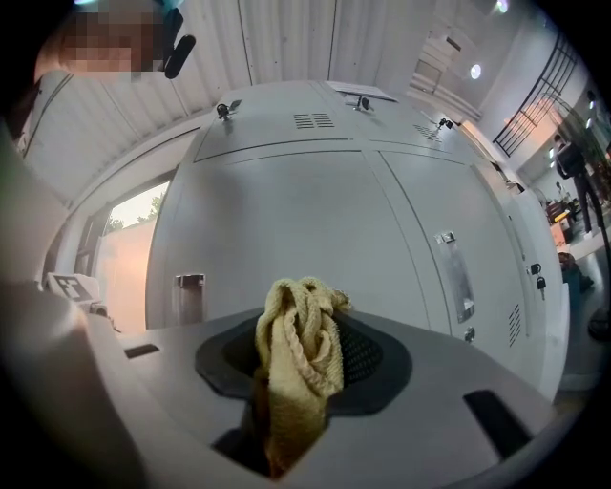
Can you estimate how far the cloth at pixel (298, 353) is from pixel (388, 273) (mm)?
106 mm.
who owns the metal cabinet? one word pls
Unknown
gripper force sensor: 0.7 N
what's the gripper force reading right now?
The gripper force sensor reads 0.7 N.
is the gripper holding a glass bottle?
No, no bottle there.
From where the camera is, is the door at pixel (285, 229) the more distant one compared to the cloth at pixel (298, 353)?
Yes.
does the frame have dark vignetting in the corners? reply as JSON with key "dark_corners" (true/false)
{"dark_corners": true}
